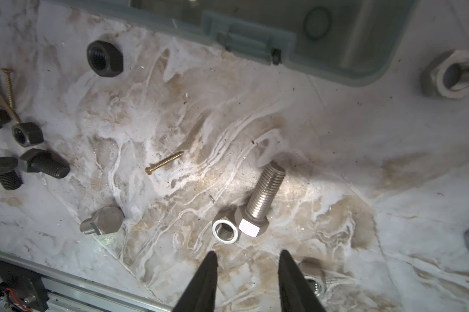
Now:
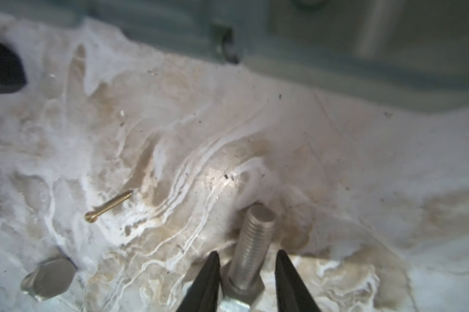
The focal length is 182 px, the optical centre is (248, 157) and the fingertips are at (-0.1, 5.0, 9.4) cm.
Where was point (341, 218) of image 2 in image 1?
[329, 175]
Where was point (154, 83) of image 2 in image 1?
[212, 76]
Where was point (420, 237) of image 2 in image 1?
[381, 190]
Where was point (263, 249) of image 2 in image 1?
[275, 191]
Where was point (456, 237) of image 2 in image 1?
[404, 189]
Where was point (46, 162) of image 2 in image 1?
[121, 128]
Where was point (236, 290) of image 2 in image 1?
[251, 217]
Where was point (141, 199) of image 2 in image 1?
[188, 158]
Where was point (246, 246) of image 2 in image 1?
[264, 187]
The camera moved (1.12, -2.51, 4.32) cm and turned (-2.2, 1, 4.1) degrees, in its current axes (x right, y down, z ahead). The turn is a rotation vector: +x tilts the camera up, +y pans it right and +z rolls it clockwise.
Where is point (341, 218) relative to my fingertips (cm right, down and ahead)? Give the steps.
Same point in image 1: (329, 175)
Lens distortion: small
Without the rotation = (329, 175) rotated by (2.2, -1, -4.1) degrees = (326, 162)
Disparity in y = 162 - 218 = -56 px
Pixels from centre = 162 - 157 = 5 px
Depth = (focal length × move down - pixels from centre × move ahead) / disparity = (182 × (-2.51) - 5 × 4.32) / (-56) = (-456.82 - 21.6) / (-56) = -478.42 / (-56) = 8.5 cm
Right of the camera ≈ 4.4 cm
Down from the camera ≈ 2.7 cm
From the fingertips = (right, down, depth) - fingertips = (4.4, 2.7, 8.5) - (-0.1, 5.0, 9.4) = (4.5, -2.3, -0.9) cm
Is that point where the fingertips would close? no
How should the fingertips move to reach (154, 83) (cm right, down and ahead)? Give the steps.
Same point in image 1: (212, 76)
Lens distortion: small
Without the rotation = (212, 76) rotated by (2.2, -1, -4.1) degrees = (202, 70)
Disparity in x = 202 - 154 = 48 px
Pixels from centre = 202 - 248 = -46 px
Depth = (focal length × move right - pixels from centre × move ahead) / disparity = (182 × 1.12 - (-46) × 4.32) / 48 = (203.84 - (-198.72)) / 48 = 402.56 / 48 = 8.4 cm
Right of the camera ≈ -4.4 cm
Down from the camera ≈ -3.2 cm
From the fingertips = (right, down, depth) - fingertips = (-4.4, -3.2, 8.4) - (-0.1, 5.0, 9.4) = (-4.3, -8.2, -1.0) cm
Is that point where the fingertips would close? no
